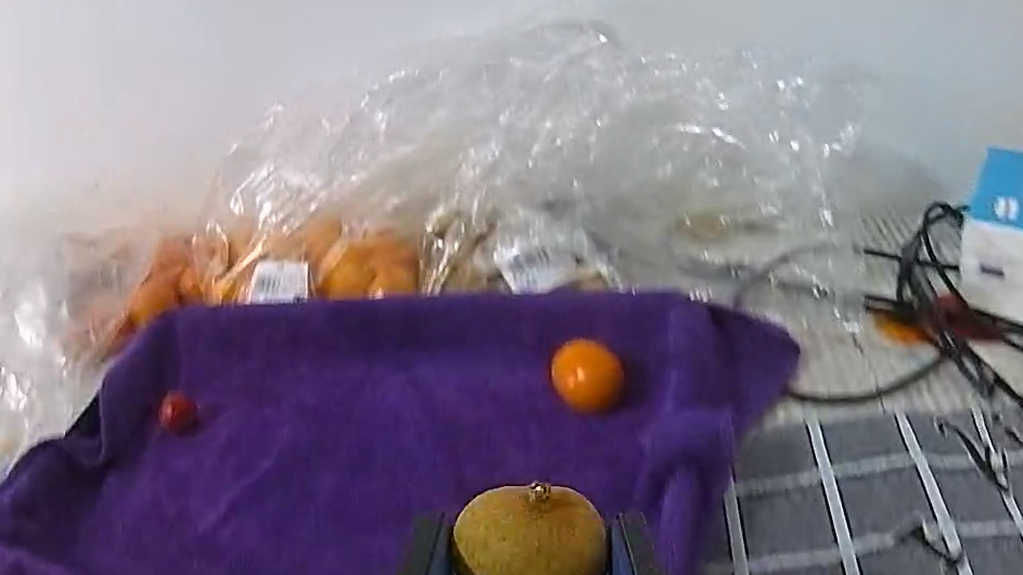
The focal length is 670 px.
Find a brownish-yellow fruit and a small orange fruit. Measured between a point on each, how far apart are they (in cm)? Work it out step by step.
Brownish-yellow fruit: at (531, 552), depth ≈ 10.7 cm
Small orange fruit: at (585, 373), depth ≈ 29.9 cm
Gap in the image plane ≈ 3.6 cm
Depth gap = 29.9 - 10.7 = 19.2 cm
Total distance = √(gap in the image plane² + depth gap²) = √(3.6² + 19.2²) = 19.5 cm
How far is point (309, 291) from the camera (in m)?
0.404
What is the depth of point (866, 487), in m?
0.246
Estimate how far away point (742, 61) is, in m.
0.338
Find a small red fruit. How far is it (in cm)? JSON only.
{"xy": [178, 411], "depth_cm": 33.8}
